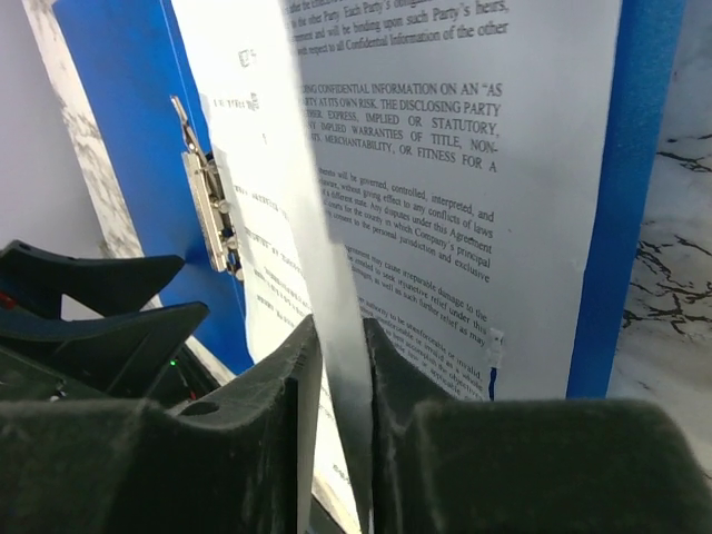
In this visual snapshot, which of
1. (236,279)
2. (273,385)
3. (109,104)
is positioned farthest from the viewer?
(109,104)

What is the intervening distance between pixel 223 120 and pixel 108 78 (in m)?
0.202

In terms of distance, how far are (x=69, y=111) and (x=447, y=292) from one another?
0.547 meters

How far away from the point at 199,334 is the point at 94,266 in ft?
0.438

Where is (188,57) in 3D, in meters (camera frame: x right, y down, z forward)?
(-0.090, -0.112, 0.227)

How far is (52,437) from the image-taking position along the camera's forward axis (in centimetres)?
3.3

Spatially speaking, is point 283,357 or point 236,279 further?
point 236,279

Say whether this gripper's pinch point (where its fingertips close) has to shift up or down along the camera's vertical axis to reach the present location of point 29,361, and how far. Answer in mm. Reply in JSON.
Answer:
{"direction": "down", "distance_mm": 32}

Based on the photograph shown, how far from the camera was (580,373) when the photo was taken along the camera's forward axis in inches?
5.00

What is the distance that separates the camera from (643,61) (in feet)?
0.292

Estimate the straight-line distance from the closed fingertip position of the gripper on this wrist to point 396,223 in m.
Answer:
0.043

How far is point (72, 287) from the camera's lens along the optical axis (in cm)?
33.9

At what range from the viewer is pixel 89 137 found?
481 mm

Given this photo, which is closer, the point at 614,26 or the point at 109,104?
the point at 614,26

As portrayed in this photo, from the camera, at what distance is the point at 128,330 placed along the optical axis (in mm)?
276

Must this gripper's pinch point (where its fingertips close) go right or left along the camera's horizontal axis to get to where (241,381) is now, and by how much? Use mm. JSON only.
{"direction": "left", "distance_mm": 18}

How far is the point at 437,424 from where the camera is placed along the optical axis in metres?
0.040

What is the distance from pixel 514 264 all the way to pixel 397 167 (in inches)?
1.99

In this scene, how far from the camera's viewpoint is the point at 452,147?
0.424ft

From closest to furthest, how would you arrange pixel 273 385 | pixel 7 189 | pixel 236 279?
pixel 273 385 < pixel 236 279 < pixel 7 189

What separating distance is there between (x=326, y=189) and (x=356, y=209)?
0.018 m

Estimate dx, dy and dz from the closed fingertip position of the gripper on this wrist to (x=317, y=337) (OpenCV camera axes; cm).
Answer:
(-0.7, 0.1, -1.9)

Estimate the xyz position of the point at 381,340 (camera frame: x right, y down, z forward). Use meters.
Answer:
(0.006, 0.019, 0.120)

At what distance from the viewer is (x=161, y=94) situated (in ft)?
0.932

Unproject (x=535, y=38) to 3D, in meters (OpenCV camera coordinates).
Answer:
(0.042, -0.055, 0.102)

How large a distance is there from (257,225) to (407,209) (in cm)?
11.0
